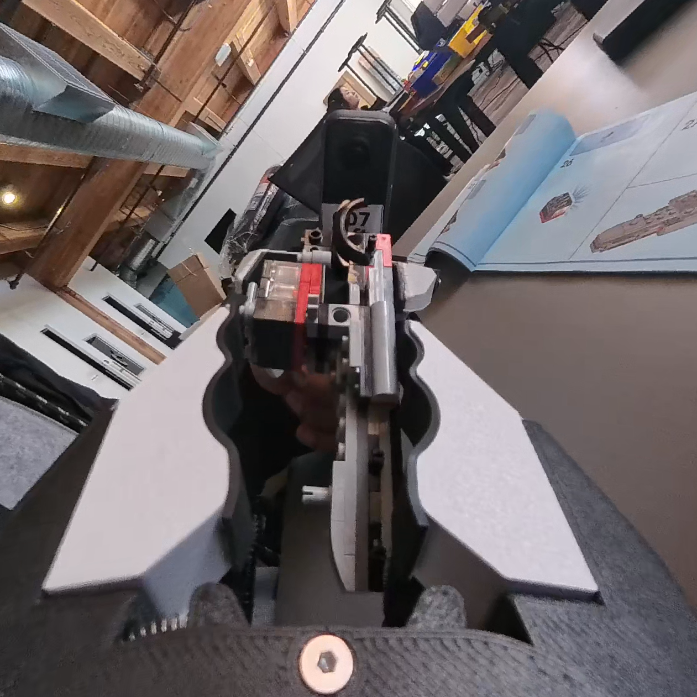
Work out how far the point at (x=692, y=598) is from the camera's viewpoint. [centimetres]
11.6 centimetres

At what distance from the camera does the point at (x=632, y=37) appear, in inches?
14.8 inches

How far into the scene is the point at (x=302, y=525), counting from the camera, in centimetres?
30.5 centimetres

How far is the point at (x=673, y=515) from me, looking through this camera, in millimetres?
132 millimetres

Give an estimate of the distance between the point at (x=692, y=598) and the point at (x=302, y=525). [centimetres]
23.1 centimetres

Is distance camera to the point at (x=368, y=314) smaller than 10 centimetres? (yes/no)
no

